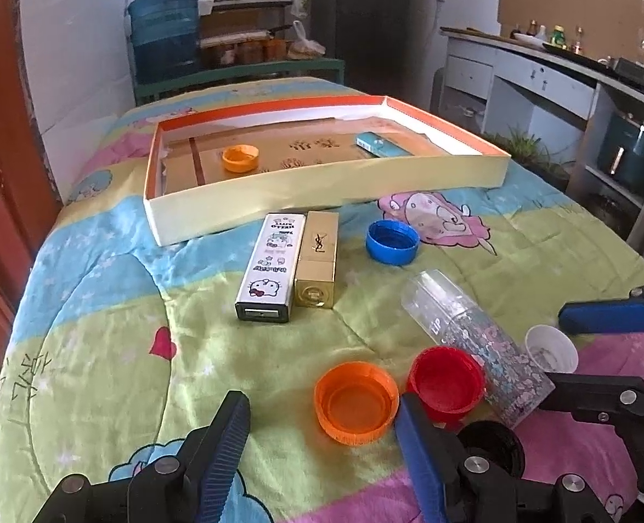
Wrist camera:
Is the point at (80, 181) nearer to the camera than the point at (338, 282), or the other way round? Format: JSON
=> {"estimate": "point at (338, 282)"}
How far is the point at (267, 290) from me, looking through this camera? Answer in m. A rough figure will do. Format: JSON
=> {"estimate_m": 0.16}
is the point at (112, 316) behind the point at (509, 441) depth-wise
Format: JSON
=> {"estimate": true}
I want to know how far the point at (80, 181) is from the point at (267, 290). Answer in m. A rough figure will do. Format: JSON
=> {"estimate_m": 0.31}
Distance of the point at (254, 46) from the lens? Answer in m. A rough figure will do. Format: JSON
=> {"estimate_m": 1.12}
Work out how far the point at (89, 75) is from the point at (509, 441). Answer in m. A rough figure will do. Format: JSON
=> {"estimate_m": 0.68}
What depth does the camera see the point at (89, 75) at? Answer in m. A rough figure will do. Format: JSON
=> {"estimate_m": 0.41}
